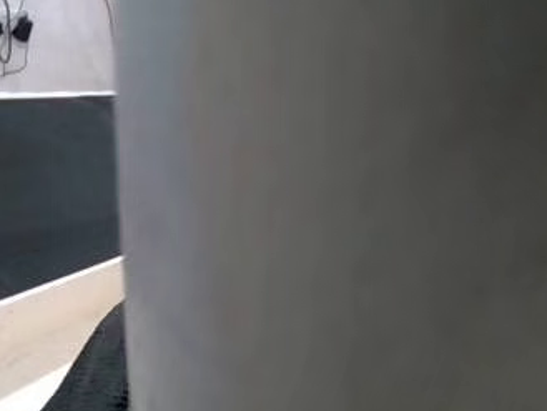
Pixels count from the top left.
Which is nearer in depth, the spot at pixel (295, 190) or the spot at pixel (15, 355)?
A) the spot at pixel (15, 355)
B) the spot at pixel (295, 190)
B

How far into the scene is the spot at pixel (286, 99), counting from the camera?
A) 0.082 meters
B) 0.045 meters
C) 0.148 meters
B

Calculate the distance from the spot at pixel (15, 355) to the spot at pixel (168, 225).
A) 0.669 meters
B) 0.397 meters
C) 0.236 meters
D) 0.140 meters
C

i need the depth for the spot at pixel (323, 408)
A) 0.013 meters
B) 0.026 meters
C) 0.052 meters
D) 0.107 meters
C

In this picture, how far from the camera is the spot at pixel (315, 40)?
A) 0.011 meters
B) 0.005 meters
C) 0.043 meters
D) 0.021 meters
C

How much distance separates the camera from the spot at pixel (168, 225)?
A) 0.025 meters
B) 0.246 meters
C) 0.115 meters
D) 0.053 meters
D

